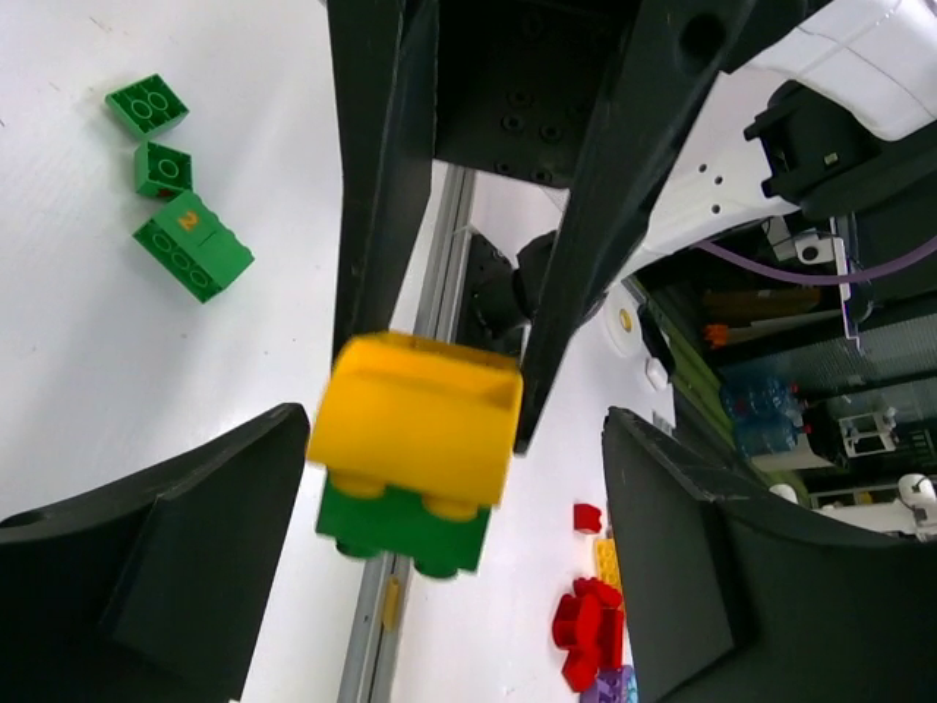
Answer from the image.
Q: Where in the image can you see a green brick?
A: <403, 530>
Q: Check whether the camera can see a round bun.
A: no
